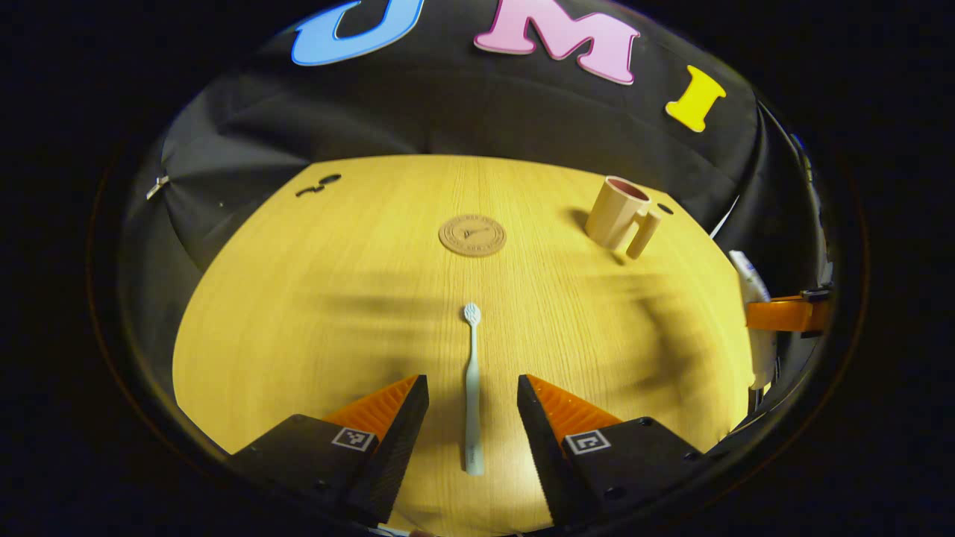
The breadth of the coaster at [471, 235] is about 8.9 cm.
As for the coaster at [471, 235] and the desktop at [313, 313], the farther away is the coaster.
In camera coordinates, the toothbrush at [472, 388] has a depth of 17.3 cm.
